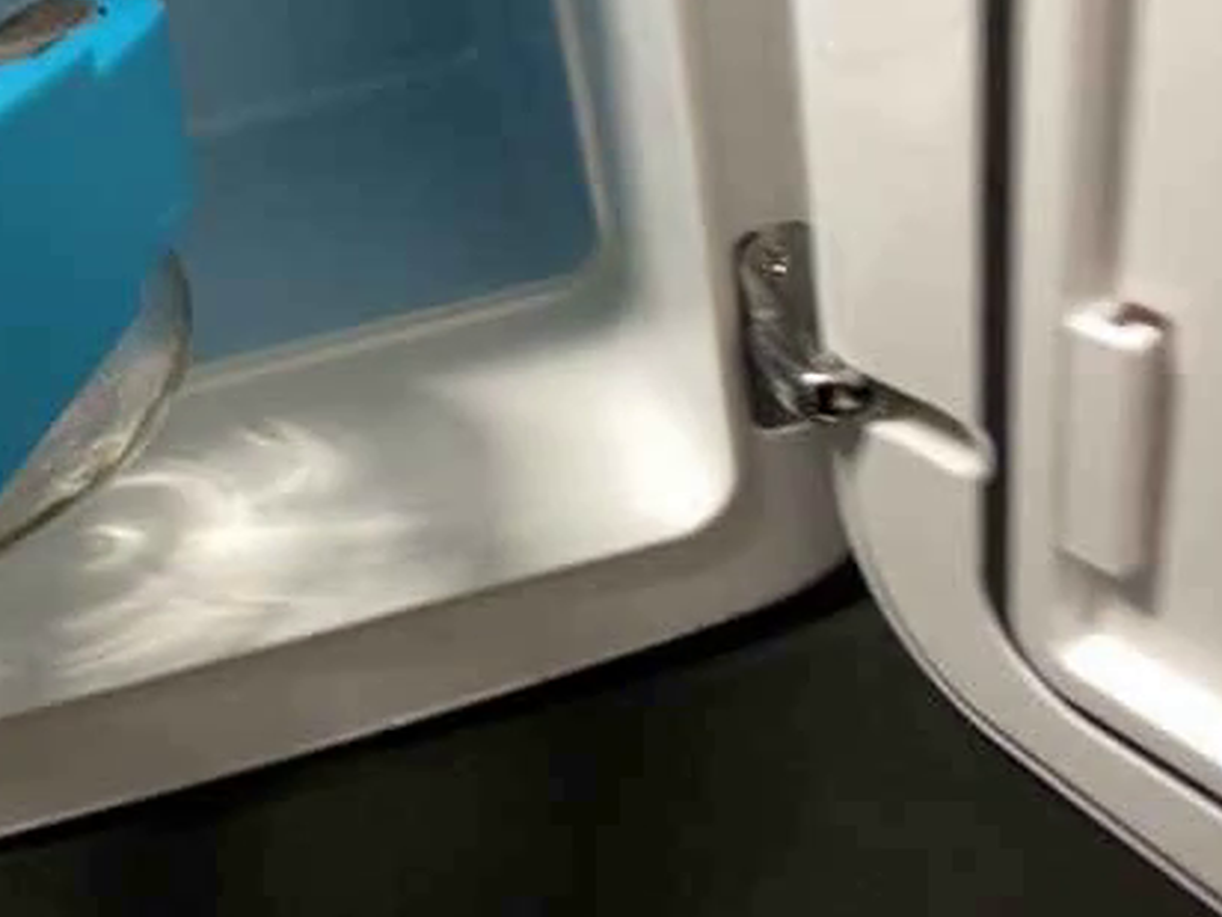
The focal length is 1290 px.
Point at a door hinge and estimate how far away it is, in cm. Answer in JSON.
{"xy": [802, 384], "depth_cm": 17.8}
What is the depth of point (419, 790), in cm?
20.9
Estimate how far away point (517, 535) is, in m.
0.213
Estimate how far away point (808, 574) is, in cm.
21.6
